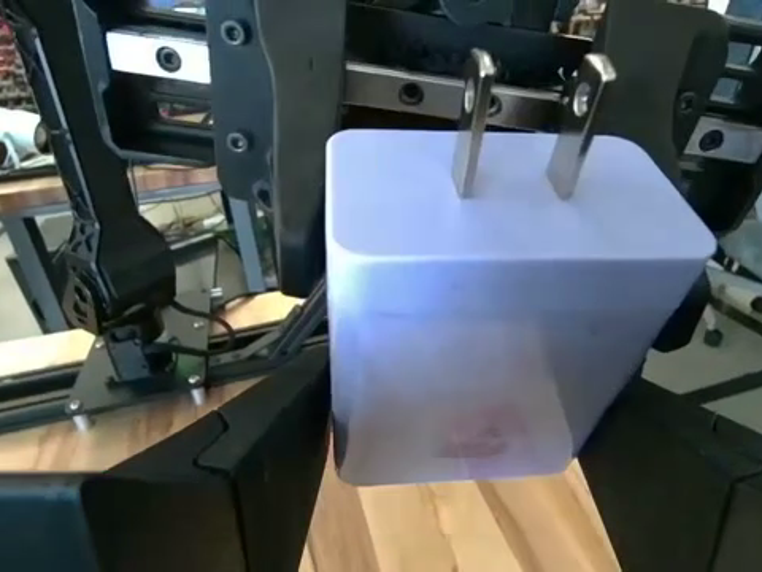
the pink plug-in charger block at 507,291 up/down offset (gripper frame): Up: 1.3 inches
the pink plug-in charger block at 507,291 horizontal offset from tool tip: Right: 0.1 inches
